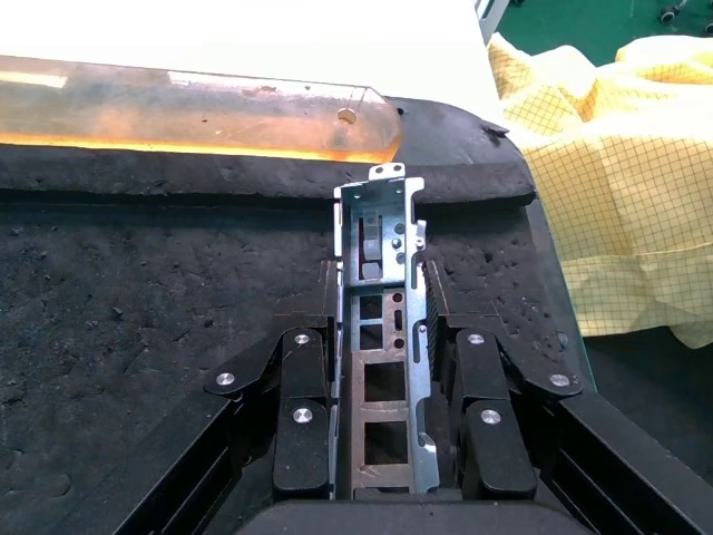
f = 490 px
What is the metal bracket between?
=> The metal bracket is between the two black fingers of the gripper.
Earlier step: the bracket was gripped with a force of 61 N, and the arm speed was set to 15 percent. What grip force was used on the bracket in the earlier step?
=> The bracket was gripped with a force of 61 N.
Depth comparison between the spot seen at (81, 324) and the spot seen at (136, 110): which is farther?
=> spot seen at (136, 110)
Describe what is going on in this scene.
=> A black two-fingered gripper is holding a long silver metal bracket with rectangular cutouts over a worn, dark surface. A translucent orange bar lies along the far edge of that surface, with a bright white area beyond it. A yellow cloth with a dark grid pattern is on the right, and some green floor shows at the top right.
Between the spot seen at (136, 110) and the spot seen at (81, 324), how far is it? Measure in cm. Number only.
=> 9.8
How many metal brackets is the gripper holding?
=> One
Checking: how far is the spot at pixel (506, 65) from my camera right now? Measure in cm. Number only.
=> 37.4
